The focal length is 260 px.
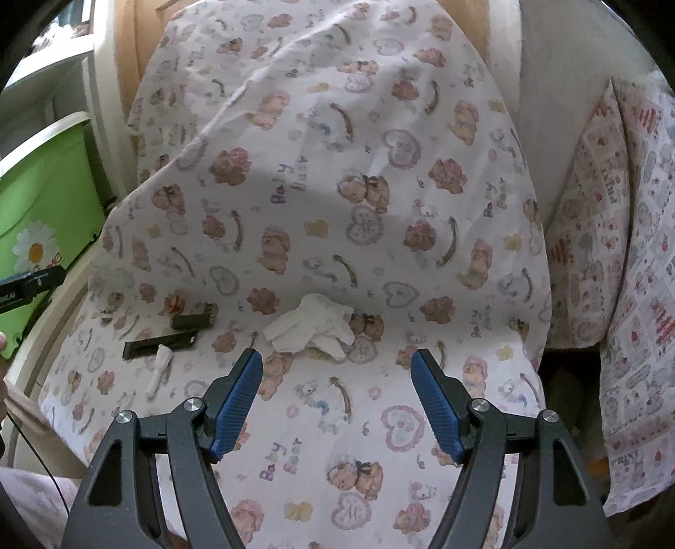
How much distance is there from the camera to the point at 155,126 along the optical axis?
0.940ft

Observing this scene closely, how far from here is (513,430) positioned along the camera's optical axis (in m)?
0.06

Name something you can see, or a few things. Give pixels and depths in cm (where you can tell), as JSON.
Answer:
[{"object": "small white twisted paper", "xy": [158, 372], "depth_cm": 19.0}, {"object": "short dark stub", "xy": [194, 321], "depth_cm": 23.0}, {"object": "patterned cover", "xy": [625, 275]}, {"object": "dark flat wrapper", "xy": [154, 343], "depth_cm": 21.2}, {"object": "teddy-bear print sheet", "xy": [359, 190], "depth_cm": 17.3}, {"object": "crumpled white tissue", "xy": [314, 327], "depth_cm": 21.5}]

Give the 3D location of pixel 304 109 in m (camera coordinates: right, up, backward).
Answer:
(-0.026, 0.138, -0.170)

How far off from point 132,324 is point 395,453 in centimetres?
30.9

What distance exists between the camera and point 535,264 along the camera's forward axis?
18.8 centimetres

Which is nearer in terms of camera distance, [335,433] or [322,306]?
[335,433]

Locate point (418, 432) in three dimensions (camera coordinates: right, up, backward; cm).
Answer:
(5.8, -10.7, -15.9)

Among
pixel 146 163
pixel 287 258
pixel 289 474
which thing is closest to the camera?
pixel 289 474

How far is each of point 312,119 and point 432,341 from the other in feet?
0.69

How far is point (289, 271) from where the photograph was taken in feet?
0.71

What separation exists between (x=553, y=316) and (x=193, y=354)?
0.47 meters

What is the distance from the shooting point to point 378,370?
199mm

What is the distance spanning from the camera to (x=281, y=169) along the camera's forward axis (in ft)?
0.55

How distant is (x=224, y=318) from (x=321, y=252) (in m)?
0.12

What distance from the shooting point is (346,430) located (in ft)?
0.54

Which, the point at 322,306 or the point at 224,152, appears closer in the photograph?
the point at 224,152

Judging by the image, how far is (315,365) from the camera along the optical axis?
0.21m
